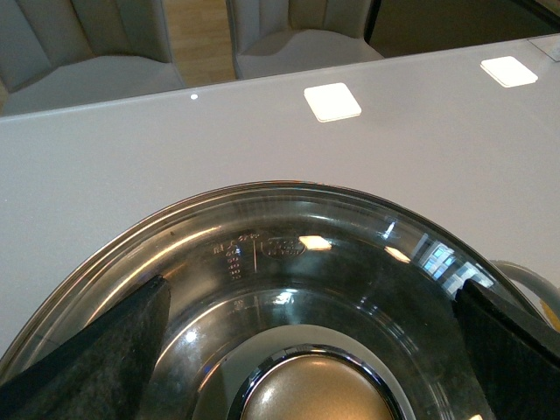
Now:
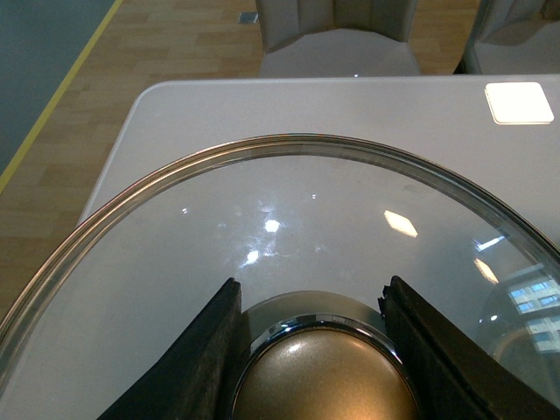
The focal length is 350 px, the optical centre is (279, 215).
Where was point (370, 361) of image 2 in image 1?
moved
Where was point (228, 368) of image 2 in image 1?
on the gripper
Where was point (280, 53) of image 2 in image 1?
[29, 91]
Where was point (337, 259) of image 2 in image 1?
out of view
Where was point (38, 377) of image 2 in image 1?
out of view
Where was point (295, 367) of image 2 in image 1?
moved
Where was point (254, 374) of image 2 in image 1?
moved
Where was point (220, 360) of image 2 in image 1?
on the gripper
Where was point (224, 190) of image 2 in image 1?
out of view
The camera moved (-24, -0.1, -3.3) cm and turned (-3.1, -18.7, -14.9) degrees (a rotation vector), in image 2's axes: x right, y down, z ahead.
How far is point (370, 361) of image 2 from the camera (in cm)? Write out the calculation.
Same point in image 1: it moved, so can't triangulate
Depth by eye ≈ 7.7 cm
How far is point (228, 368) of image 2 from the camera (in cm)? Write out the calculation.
Same point in image 1: it moves with the camera, so can't triangulate
Depth by eye ≈ 8.1 cm
